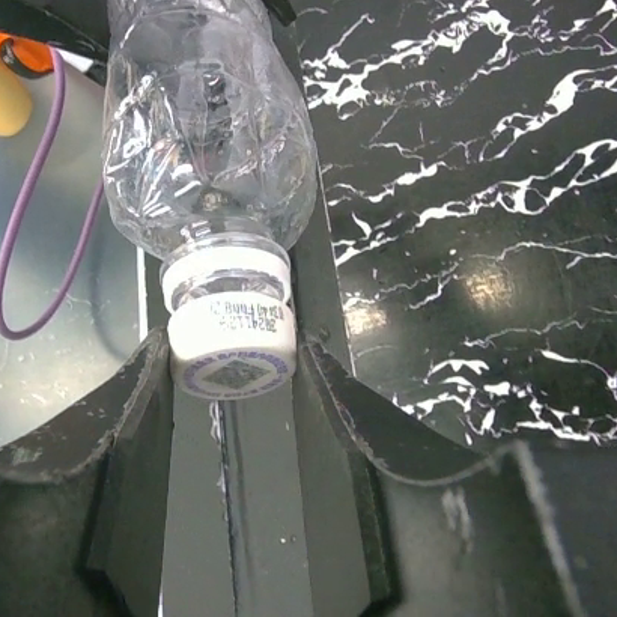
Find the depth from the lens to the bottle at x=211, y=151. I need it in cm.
Roughly 14.3 centimeters from the viewpoint.
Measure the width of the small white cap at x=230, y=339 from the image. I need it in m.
My estimate is 0.027 meters.
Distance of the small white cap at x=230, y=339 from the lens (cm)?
That's 12.4 centimeters.
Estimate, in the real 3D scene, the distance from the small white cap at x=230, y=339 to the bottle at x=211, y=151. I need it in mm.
47 millimeters or so.
